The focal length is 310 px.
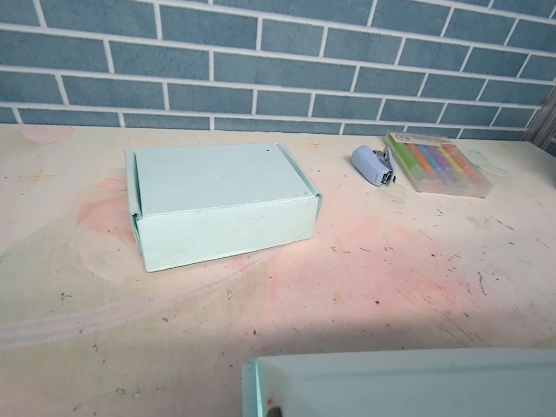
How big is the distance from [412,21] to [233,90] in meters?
0.281

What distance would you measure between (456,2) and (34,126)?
1.968ft

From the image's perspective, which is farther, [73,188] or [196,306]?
[73,188]

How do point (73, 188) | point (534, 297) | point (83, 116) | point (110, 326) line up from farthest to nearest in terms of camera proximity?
point (83, 116), point (73, 188), point (534, 297), point (110, 326)

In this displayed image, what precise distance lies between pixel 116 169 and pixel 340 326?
28.5 cm

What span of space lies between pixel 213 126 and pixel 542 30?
0.566 meters

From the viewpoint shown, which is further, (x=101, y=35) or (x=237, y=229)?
(x=101, y=35)

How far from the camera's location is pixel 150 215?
8.90 inches

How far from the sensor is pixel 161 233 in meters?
0.231

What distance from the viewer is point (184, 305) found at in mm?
219

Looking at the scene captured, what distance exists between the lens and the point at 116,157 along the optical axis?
36.6cm

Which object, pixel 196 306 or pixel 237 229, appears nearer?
pixel 196 306

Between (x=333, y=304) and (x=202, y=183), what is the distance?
14.4 cm

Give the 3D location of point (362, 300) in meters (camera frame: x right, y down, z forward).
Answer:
(0.068, 0.071, 0.242)

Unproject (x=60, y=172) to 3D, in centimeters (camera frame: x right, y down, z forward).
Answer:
(-22.7, -3.3, 33.1)

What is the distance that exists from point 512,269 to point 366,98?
334 millimetres

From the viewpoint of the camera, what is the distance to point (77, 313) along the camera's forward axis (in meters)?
0.204

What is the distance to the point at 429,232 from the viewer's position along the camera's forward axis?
328 mm

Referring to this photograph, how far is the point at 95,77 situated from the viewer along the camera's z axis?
0.427 metres

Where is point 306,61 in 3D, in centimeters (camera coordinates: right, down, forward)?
(4.2, -19.8, 47.5)

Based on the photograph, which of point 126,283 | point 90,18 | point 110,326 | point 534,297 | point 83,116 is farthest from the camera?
point 83,116

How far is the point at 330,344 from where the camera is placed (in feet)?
0.677

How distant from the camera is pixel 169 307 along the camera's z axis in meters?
0.215
